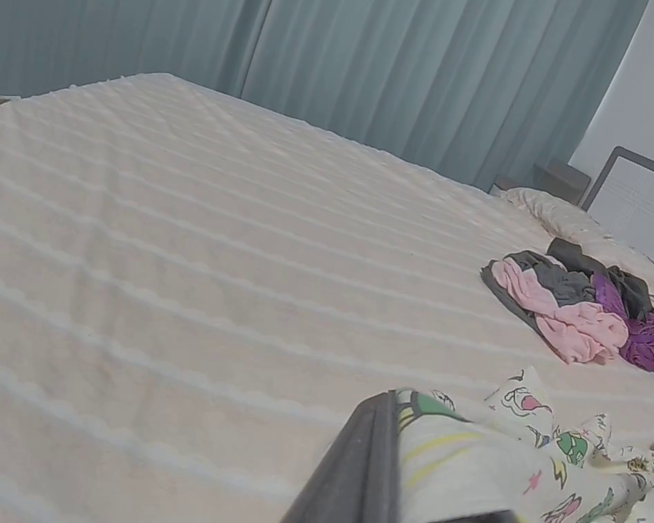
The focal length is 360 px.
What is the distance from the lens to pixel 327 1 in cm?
127.5

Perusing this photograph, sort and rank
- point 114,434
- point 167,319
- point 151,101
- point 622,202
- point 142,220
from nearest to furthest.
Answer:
point 114,434, point 167,319, point 142,220, point 151,101, point 622,202

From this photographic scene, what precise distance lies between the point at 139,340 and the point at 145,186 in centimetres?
31.3

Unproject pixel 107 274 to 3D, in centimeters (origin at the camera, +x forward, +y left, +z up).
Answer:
(37.3, 24.1, -1.9)

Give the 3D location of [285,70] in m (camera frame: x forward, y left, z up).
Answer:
(1.434, 0.202, 0.820)

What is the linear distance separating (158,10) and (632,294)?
78.31 inches

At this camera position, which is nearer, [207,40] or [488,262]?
[488,262]

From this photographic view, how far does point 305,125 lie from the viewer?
49.97 inches

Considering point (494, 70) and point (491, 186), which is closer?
point (494, 70)

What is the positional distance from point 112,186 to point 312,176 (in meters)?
0.45

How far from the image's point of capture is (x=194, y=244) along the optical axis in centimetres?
47.3

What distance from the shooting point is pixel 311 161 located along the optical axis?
0.94 m

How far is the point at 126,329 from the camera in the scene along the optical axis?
32.6 cm

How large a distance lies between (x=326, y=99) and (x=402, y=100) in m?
0.34

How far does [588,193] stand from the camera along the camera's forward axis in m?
1.40

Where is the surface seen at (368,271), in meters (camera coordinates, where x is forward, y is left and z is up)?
(0.559, -0.063, -0.017)

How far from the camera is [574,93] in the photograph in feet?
4.70

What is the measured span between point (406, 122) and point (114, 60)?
1406 mm

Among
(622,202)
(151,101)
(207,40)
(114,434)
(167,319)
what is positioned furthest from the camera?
(207,40)

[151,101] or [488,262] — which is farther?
[151,101]

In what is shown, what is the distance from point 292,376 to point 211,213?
0.31 m

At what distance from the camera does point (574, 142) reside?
1577 mm

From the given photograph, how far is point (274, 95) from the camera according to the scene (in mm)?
1495
